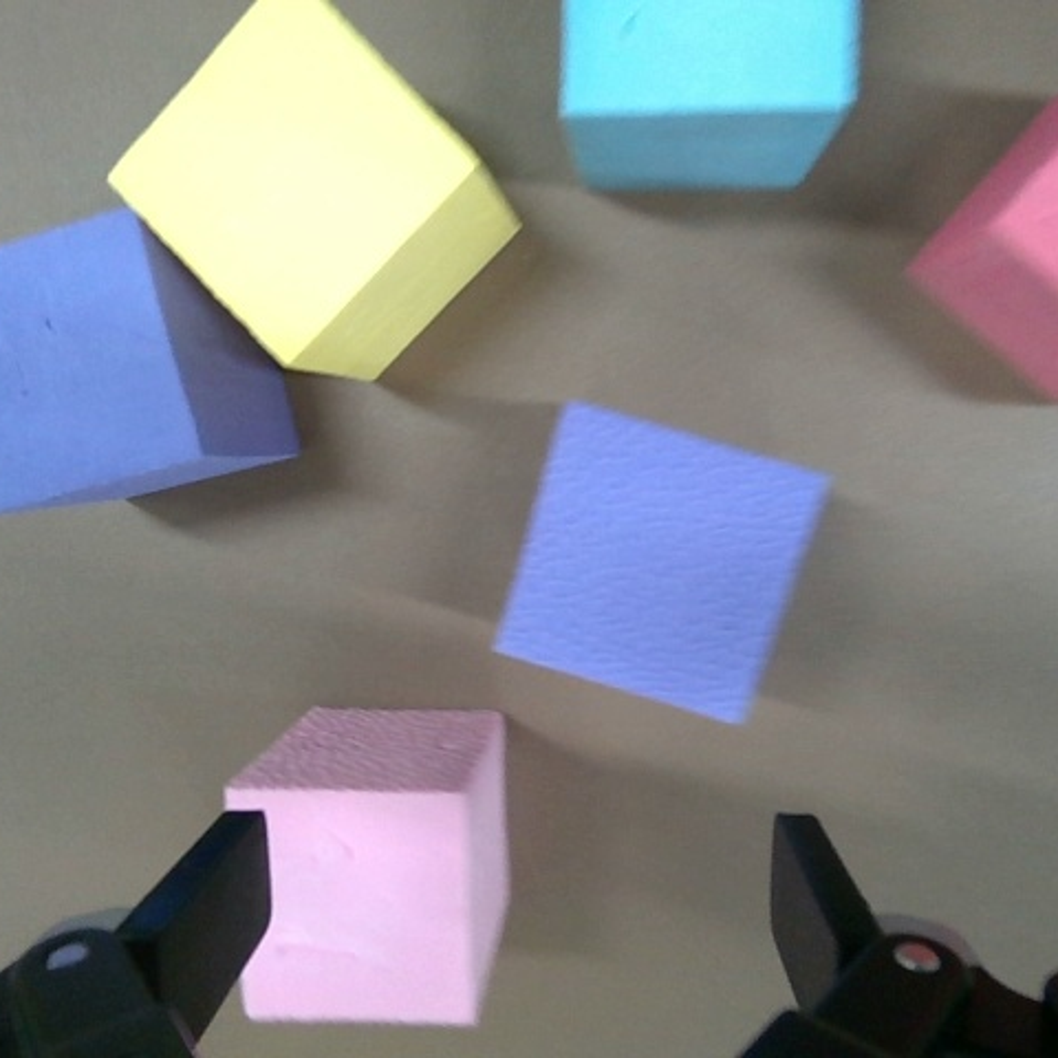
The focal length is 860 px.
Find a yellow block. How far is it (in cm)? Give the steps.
Pixel: (298, 177)
Edge pixels: (197, 70), (433, 317)
Size in pixels = √((433 - 197)² + (317 - 70)²) = 342 px
Actual size ≈ 8.0 cm
Depth = focal length · actual size / size in pixels = 860 · 8.0 / 342 = 20.1 cm
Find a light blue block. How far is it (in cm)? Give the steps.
Pixel: (666, 545)
Edge pixels: (530, 524), (785, 601)
Size in pixels = √((785 - 530)² + (601 - 524)²) = 266 px
Actual size ≈ 6.0 cm
Depth = focal length · actual size / size in pixels = 860 · 6.0 / 266 = 19.4 cm
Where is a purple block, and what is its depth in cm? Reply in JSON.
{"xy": [98, 380], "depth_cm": 19.8}
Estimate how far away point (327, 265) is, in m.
0.189
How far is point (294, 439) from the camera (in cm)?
25.3
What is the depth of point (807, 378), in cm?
24.4
